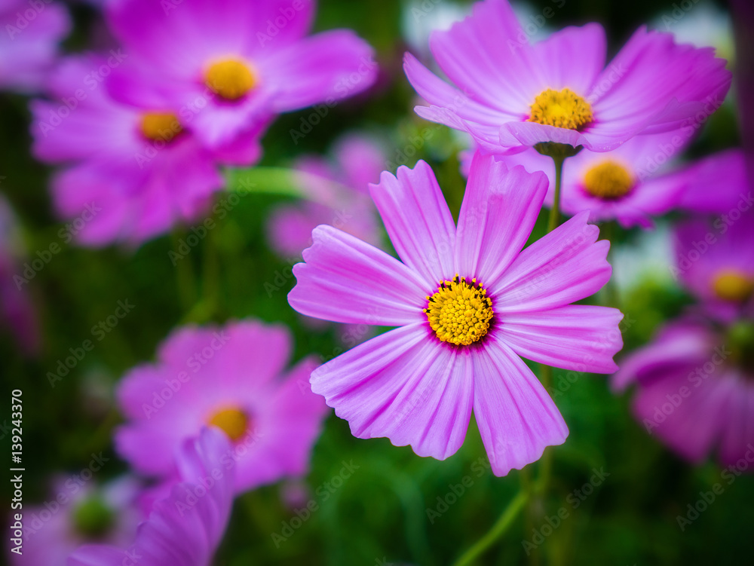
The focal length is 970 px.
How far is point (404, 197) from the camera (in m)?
0.212
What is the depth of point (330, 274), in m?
0.214
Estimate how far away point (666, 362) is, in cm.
28.0
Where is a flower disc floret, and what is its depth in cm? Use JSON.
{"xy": [460, 311], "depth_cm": 21.1}
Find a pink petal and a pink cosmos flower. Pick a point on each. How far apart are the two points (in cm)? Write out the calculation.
Pink petal: at (402, 390), depth ≈ 20.9 cm
Pink cosmos flower: at (460, 315), depth ≈ 21.1 cm
Gap in the image plane ≈ 2.1 cm
Depth gap = 21.1 − 20.9 = 0.2 cm
Distance = √(gap in the image plane² + depth gap²) = √(2.1² + 0.2²) = 2.1 cm
